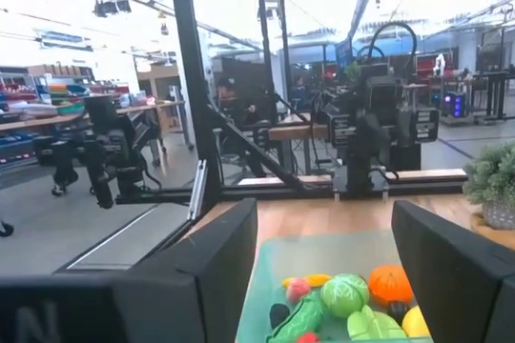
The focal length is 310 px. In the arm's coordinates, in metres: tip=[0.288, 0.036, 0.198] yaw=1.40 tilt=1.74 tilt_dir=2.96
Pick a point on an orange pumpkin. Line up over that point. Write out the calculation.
Orange pumpkin: pixel (389, 285)
Where the gripper would land: below the picture
Offset right in the picture ≈ 0.082 m
Offset up in the picture ≈ 0.216 m
Picture right, in the arm's axes = (cos(yaw), sin(yaw)) = (cos(1.40), sin(1.40)) = (0.170, 0.985)
Picture up, in the arm's axes = (-sin(yaw), cos(yaw)) = (-0.985, 0.170)
Move = offset right × picture right + offset up × picture up = 0.082 × (0.170, 0.985) + 0.216 × (-0.985, 0.170) = (-0.199, 0.117) m
Target = tip + move = (0.288, 0.036) + (-0.199, 0.117) = (0.089, 0.153) m
Length of the move = √((-0.199)² + 0.117²) = 0.231 m
Already lined up (within 0.02 m)? 0.231 ≥ 0.02, so no
